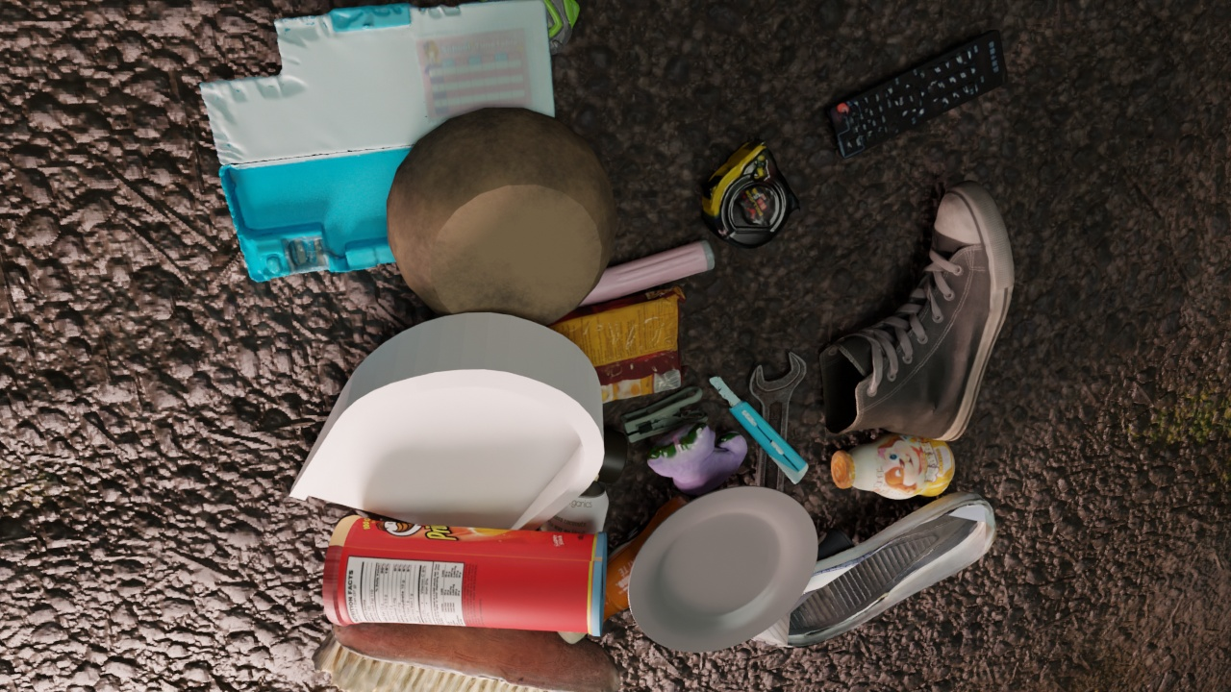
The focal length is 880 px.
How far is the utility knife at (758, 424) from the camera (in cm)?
78.8
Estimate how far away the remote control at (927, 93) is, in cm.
71.2
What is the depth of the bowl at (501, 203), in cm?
61.0
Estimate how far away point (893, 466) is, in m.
0.79
